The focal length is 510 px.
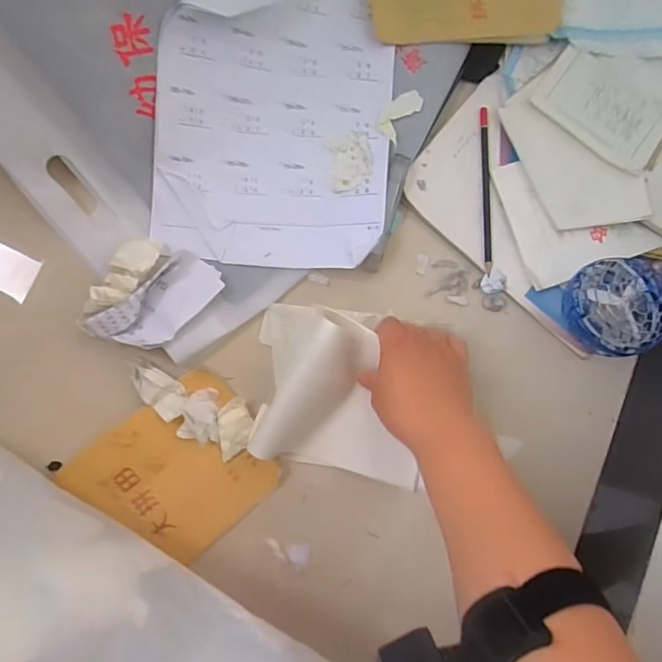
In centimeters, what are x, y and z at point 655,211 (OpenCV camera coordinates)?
(33.5, -12.3, 52.6)

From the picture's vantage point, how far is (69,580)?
29.7cm

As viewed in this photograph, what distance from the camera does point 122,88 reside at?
1.401ft

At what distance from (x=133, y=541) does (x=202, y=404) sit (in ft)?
0.392

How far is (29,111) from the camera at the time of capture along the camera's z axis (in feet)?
1.334

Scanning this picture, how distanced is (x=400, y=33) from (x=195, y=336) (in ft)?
1.128

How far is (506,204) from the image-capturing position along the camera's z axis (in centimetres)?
51.3

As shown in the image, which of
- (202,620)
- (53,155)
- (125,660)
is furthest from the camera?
(53,155)

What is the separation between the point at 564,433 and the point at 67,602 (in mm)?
458

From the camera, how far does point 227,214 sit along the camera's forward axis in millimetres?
470

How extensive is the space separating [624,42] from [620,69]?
28 mm

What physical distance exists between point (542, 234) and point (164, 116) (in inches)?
14.80

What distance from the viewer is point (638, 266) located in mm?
460

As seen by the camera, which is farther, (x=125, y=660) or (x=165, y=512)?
(x=165, y=512)

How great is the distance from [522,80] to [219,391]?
1.436 feet

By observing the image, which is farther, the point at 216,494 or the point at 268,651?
the point at 216,494

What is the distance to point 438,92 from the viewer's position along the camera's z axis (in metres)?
0.497

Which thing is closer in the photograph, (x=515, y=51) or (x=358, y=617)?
(x=358, y=617)

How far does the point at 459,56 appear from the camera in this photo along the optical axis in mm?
505

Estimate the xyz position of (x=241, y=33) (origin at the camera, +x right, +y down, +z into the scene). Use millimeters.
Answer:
(-80, -266, 457)

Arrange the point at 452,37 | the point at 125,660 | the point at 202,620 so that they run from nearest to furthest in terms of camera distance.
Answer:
the point at 125,660, the point at 202,620, the point at 452,37

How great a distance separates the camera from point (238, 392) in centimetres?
46.4

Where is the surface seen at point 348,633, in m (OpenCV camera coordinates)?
(0.015, 0.274, 0.462)
